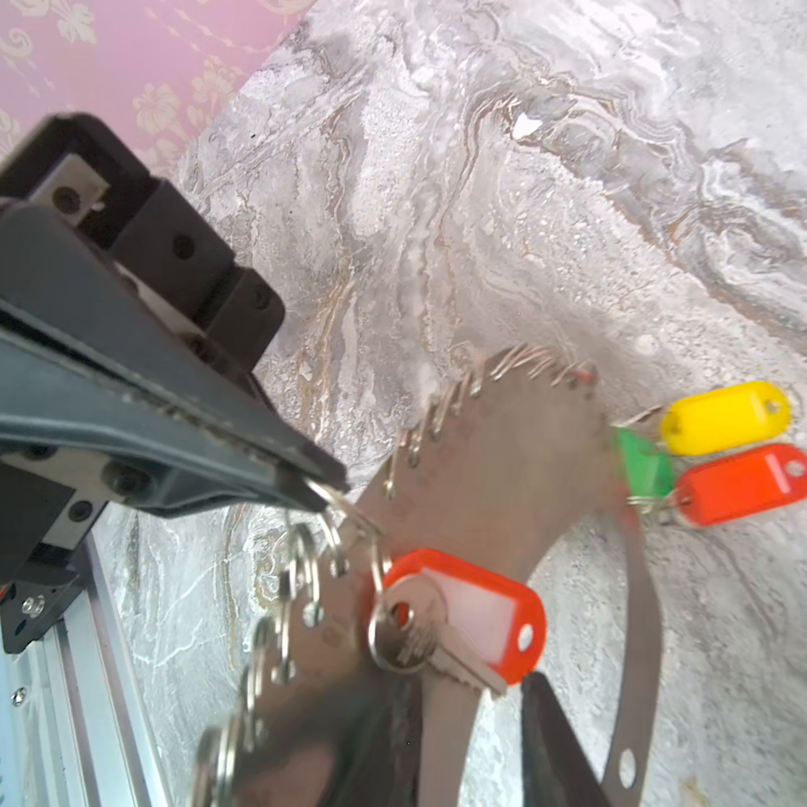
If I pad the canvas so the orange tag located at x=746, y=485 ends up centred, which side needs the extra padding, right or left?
right
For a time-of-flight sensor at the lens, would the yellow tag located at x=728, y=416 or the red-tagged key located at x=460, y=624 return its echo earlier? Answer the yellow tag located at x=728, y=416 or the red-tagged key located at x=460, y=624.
the red-tagged key
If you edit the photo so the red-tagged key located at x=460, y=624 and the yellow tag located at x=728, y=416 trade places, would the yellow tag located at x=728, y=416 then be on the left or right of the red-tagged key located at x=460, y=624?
left
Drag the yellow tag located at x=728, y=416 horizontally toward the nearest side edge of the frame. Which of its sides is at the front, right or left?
right
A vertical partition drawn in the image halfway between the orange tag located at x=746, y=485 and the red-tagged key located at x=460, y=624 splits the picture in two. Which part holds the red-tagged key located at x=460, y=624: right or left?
left
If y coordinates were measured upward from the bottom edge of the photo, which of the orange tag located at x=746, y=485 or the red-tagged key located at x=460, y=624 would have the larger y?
the orange tag
